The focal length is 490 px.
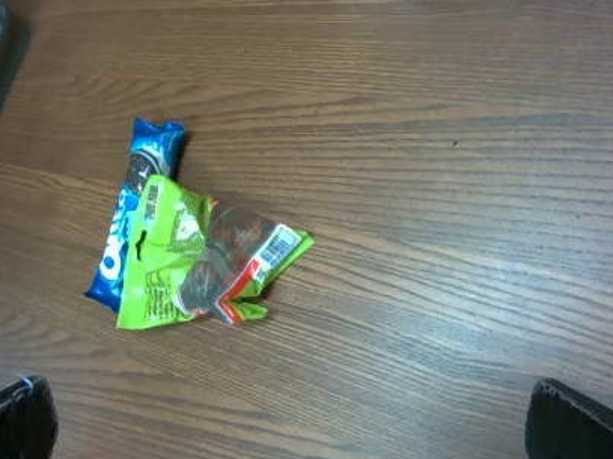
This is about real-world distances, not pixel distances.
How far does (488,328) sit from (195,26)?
427 millimetres

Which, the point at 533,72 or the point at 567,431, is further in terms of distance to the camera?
the point at 533,72

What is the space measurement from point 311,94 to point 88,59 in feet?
1.008

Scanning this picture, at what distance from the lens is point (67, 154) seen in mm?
556

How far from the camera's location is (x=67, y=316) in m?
0.503

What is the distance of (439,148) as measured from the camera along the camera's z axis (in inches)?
15.91

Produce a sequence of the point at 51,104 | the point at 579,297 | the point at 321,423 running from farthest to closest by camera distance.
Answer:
the point at 51,104
the point at 321,423
the point at 579,297

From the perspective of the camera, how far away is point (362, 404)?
1.251ft

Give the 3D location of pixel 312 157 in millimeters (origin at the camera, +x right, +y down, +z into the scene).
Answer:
(5, -65, 443)

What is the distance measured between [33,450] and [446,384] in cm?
32.4

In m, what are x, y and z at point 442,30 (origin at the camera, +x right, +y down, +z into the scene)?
(0.117, -0.173, 0.426)

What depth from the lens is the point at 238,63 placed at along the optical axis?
1.627ft

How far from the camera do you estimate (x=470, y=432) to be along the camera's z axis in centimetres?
35.1

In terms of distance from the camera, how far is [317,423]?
390 mm

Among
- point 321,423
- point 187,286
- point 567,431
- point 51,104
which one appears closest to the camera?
point 567,431

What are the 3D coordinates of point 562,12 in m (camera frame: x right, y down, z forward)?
(0.204, -0.173, 0.393)

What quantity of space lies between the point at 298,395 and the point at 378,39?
12.60 inches

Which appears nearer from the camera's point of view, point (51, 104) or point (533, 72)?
point (533, 72)

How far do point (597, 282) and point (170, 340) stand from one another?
0.352 metres

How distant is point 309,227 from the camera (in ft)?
1.406

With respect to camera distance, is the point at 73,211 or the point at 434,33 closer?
the point at 434,33

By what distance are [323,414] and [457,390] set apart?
10.5 centimetres

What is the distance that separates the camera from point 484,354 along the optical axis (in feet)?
1.177
